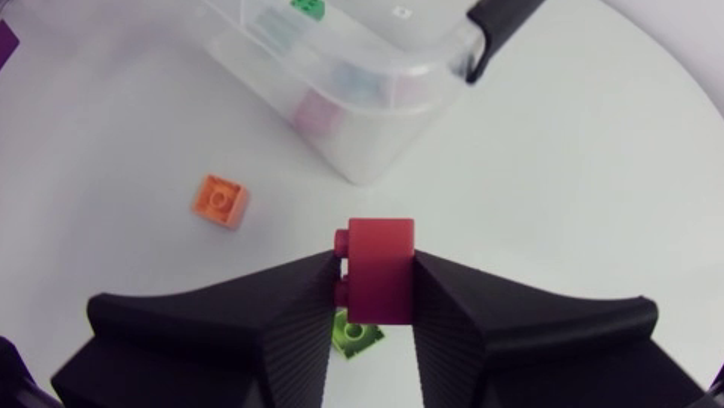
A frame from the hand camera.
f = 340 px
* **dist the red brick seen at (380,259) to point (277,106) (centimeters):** 20.7
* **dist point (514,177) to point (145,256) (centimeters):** 31.7
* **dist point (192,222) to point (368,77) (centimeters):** 21.9
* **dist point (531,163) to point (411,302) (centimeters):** 23.3
